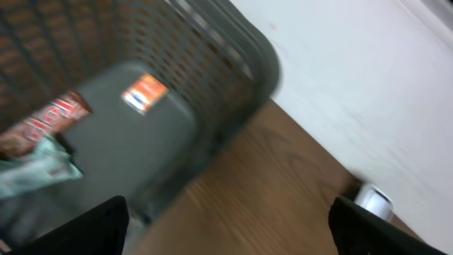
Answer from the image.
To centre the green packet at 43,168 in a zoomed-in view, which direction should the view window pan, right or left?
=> Left
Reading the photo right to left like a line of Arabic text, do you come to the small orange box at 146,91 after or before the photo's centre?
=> After
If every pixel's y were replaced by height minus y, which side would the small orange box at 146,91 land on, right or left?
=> Left
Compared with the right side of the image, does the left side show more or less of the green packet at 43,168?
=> More
